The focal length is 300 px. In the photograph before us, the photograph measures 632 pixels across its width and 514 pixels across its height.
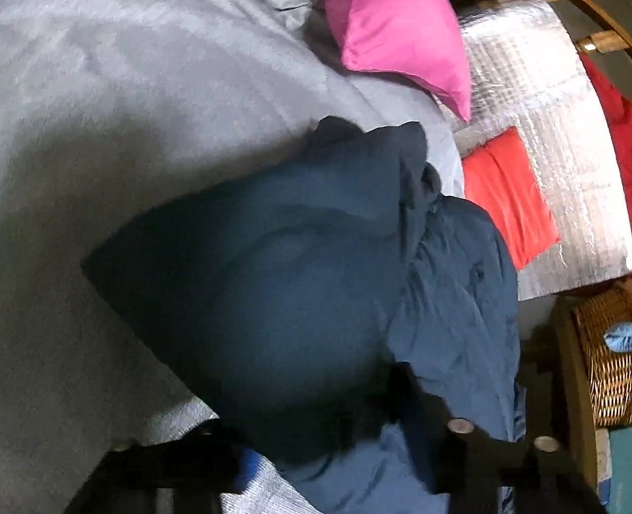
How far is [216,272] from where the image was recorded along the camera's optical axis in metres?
0.090

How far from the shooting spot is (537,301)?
36.01 inches

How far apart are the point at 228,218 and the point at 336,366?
0.063 m

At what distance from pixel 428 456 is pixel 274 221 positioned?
90 mm

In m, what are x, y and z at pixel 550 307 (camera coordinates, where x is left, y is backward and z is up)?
(-0.898, -0.889, -0.167)

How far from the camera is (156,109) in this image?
0.408 feet

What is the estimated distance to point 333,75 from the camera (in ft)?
0.952

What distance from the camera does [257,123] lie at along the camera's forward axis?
0.587 ft

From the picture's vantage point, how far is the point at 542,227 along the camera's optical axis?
75.1 cm

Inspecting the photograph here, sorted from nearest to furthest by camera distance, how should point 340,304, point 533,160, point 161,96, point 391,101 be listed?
point 340,304 < point 161,96 < point 391,101 < point 533,160

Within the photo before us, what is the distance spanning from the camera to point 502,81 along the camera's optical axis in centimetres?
66.7

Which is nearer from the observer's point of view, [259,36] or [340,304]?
[340,304]

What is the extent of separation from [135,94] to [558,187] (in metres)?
1.062

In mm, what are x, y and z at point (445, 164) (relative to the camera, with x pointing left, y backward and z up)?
(-229, -494, 173)

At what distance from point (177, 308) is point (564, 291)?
3.974 feet

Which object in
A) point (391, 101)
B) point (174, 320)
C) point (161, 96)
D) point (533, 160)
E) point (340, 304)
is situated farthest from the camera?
point (533, 160)

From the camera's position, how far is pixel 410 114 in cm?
41.9

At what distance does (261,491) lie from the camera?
0.117 m

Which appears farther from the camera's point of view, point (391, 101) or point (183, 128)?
point (391, 101)

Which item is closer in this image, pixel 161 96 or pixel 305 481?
pixel 305 481

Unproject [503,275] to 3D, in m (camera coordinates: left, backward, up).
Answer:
(-0.171, -0.239, -0.013)

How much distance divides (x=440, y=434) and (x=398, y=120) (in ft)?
1.419

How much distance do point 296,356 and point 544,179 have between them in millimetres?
1013
